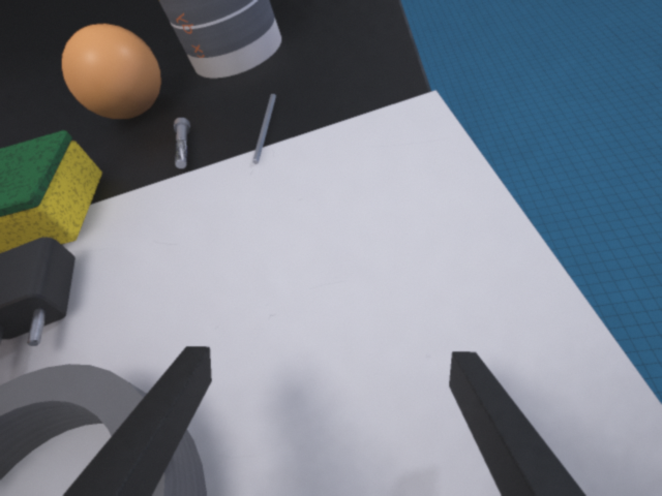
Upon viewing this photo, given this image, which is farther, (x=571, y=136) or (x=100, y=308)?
(x=571, y=136)

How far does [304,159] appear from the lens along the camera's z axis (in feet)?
0.72

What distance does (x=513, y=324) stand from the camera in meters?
0.14

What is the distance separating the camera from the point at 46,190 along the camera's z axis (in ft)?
0.68

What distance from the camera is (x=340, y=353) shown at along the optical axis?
147 millimetres

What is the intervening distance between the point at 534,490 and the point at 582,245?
123.6 centimetres

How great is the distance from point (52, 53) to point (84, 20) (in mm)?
70

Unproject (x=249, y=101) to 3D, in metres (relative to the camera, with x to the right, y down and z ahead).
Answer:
(-0.051, -0.092, 0.269)

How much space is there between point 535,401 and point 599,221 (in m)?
1.24

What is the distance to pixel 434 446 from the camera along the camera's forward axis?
4.81 inches

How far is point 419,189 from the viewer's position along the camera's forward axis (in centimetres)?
18.6

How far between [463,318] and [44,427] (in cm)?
14.9

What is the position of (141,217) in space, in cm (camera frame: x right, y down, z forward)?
(-9.9, -1.6, 22.1)

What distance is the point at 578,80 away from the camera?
1540 mm

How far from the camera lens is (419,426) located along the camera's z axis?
0.415 ft

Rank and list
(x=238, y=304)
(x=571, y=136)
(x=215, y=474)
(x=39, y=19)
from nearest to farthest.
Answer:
(x=215, y=474)
(x=238, y=304)
(x=39, y=19)
(x=571, y=136)

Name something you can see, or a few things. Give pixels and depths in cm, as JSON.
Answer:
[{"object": "bolt", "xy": [181, 141], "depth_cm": 24.5}, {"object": "ball", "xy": [111, 71], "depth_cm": 25.2}, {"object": "charger", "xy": [34, 287], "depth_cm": 17.7}, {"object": "sponge", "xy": [44, 190], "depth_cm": 20.6}]

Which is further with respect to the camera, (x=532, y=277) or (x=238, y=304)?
(x=238, y=304)
